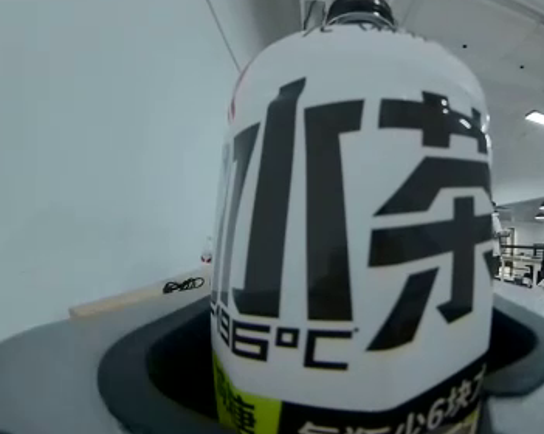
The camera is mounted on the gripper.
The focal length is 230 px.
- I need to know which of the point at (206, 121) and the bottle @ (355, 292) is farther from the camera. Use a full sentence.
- Of the point at (206, 121) and the bottle @ (355, 292), the more distant from the viewpoint is the point at (206, 121).
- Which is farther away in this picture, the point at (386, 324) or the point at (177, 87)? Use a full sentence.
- Given the point at (386, 324) and the point at (177, 87), the farther one from the lens is the point at (177, 87).
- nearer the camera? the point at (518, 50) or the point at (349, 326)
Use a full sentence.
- Of the point at (518, 50) and the point at (349, 326), the one in front from the camera's view is the point at (349, 326).
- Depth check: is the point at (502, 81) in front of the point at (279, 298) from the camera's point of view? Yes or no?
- No.
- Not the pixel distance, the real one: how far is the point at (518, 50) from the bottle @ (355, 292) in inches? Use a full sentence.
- The real-world distance between the point at (518, 50) and the bottle @ (355, 292) is approximately 140.3 inches.
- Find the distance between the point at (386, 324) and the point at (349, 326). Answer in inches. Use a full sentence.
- The actual distance between the point at (386, 324) and the point at (349, 326) is close to 0.4 inches.
